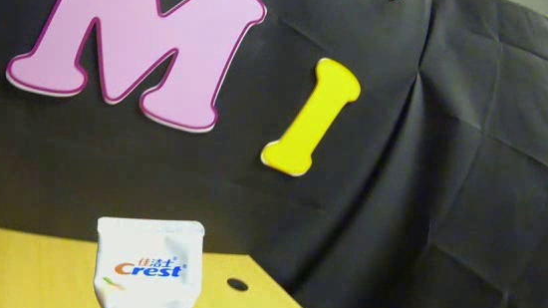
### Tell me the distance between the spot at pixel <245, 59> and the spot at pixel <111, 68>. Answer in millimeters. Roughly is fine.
235

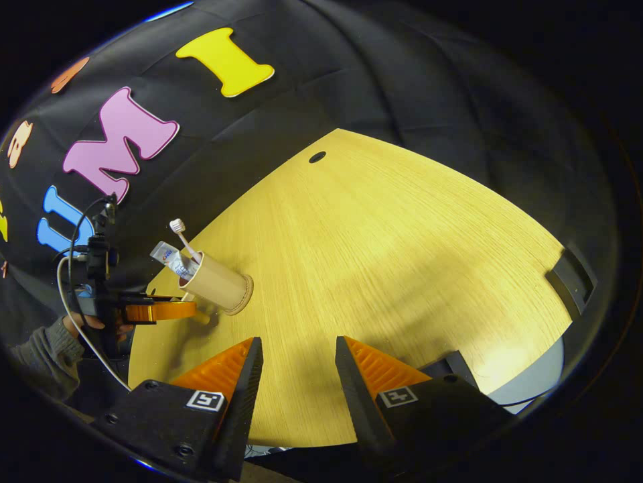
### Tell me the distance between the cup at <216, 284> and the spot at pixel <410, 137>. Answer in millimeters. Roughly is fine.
626

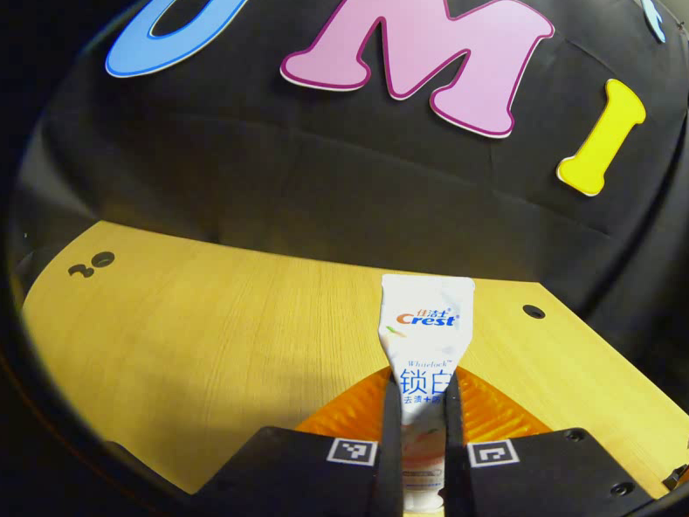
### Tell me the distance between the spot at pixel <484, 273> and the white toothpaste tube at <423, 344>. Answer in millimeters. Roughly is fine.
473

